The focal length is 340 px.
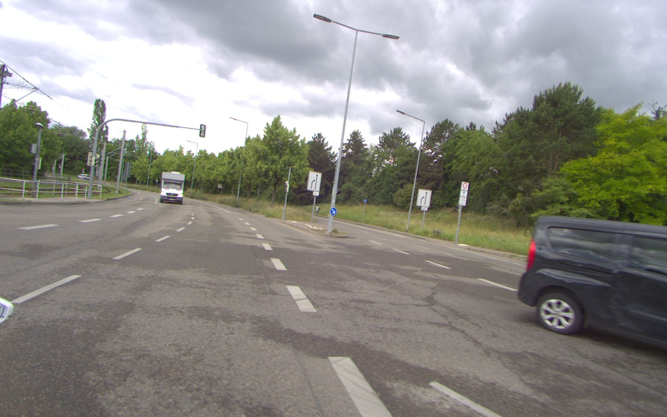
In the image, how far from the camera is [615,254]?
5.03 m

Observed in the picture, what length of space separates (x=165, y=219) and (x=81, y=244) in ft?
29.6

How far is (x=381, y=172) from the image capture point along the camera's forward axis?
204 feet

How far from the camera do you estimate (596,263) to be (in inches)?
204

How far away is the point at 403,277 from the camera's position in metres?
9.21

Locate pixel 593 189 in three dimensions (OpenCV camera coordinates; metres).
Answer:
(23.20, -2.44, 30.79)

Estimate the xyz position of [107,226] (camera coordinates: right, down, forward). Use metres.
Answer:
(-7.82, 0.29, 11.80)

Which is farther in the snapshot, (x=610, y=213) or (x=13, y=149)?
(x=13, y=149)

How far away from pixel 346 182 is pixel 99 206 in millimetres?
53154

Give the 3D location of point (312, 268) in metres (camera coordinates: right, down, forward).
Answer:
(-0.57, 1.24, 8.74)

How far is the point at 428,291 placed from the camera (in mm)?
7643

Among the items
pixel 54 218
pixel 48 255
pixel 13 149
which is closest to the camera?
pixel 48 255

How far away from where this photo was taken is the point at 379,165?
70.4 m

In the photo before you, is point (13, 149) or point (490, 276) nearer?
point (490, 276)

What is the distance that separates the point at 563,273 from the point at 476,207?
4246 cm

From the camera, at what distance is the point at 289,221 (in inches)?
1115

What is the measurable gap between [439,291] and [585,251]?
3.07 meters

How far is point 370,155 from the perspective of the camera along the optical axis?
71.3 m

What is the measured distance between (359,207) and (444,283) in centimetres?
4954

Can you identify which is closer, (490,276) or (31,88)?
(490,276)

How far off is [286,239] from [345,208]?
1880 inches

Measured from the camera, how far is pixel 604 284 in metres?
5.08

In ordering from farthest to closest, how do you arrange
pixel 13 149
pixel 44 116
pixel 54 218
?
pixel 44 116 → pixel 13 149 → pixel 54 218
